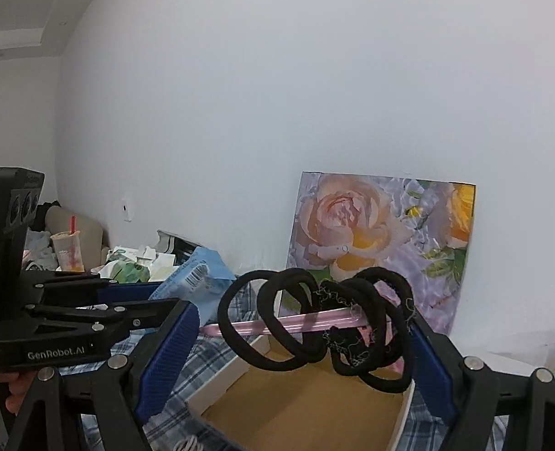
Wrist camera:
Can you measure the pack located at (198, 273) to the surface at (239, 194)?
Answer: 46.4 centimeters
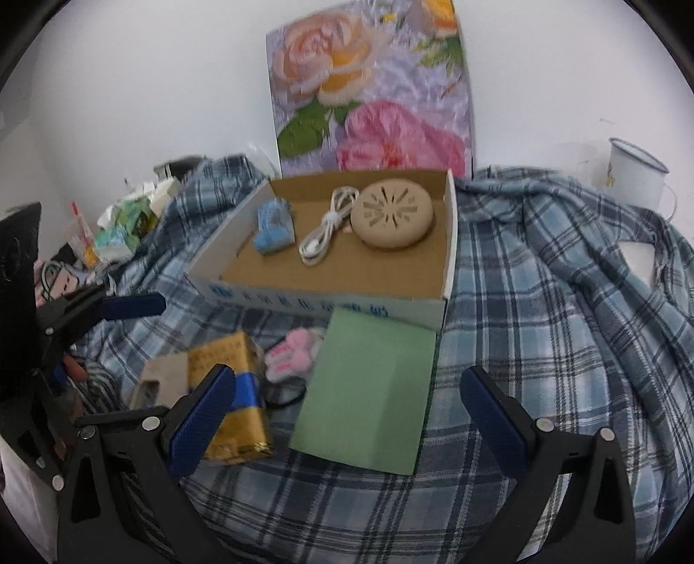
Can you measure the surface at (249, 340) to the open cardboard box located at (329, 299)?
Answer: 6.5 centimeters
